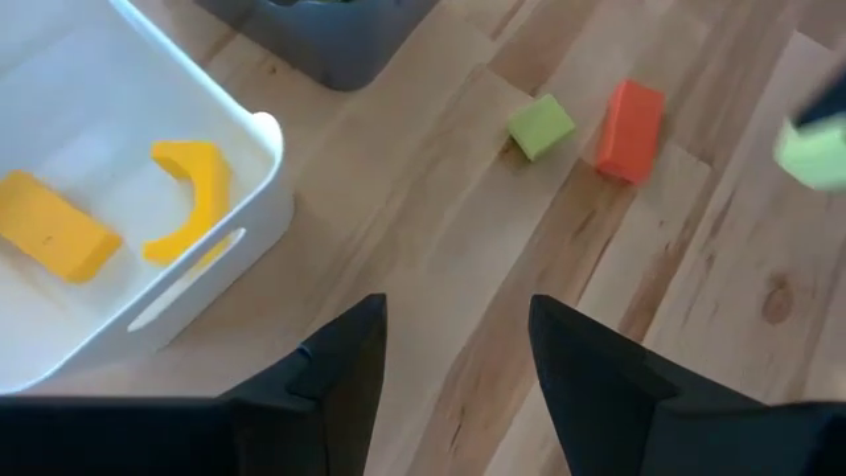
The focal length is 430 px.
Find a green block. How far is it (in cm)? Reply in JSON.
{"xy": [542, 124], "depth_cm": 26.0}
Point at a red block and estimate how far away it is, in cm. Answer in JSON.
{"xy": [636, 106], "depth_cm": 27.3}
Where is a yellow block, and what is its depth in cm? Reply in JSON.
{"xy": [69, 242], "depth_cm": 21.2}
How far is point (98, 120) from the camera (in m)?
0.24
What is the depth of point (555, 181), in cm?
27.1
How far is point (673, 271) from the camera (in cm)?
26.5
